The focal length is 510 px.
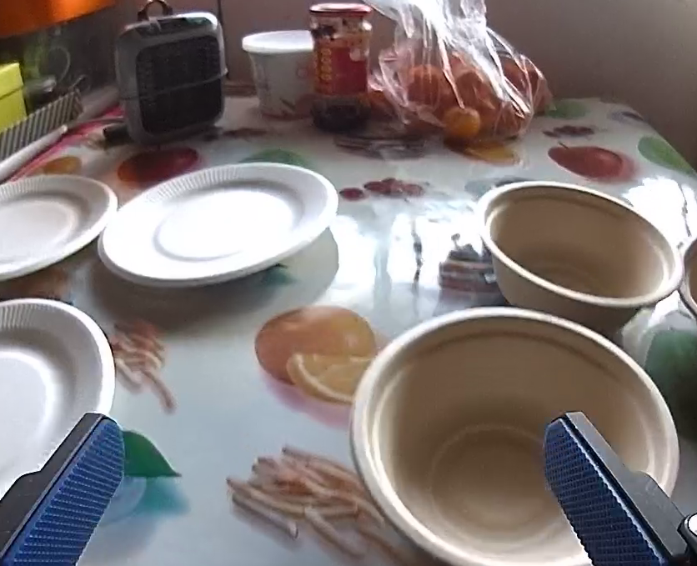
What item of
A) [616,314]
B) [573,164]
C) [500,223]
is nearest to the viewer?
[616,314]

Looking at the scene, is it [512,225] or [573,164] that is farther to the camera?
[573,164]

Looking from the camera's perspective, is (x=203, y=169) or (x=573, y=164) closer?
(x=203, y=169)

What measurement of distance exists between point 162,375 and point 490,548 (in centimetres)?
18.3

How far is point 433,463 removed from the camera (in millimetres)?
217

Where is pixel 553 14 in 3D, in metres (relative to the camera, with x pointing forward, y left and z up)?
(0.629, -0.300, 0.384)

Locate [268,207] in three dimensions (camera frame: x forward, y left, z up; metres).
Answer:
(0.385, 0.061, 0.058)

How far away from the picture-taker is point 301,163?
1.518 ft

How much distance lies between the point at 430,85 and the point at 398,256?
0.831ft

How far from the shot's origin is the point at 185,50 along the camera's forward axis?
1.524 ft

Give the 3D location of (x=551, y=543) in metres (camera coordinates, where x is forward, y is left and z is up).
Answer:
(0.177, -0.082, -0.105)

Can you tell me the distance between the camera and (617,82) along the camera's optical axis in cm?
66.1

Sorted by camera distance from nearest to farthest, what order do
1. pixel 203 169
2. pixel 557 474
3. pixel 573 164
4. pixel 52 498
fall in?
pixel 52 498
pixel 557 474
pixel 203 169
pixel 573 164

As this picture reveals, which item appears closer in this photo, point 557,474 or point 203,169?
point 557,474

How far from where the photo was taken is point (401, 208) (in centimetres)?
39.7

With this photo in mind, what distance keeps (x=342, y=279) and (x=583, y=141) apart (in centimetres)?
37.6

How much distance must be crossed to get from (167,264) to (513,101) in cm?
39.8

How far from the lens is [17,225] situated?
1.235ft

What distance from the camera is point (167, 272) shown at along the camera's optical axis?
0.993ft

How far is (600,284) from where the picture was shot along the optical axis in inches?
12.10

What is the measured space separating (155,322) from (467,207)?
25.1cm

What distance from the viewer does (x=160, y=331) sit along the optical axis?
286 mm

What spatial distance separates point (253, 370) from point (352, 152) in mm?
289
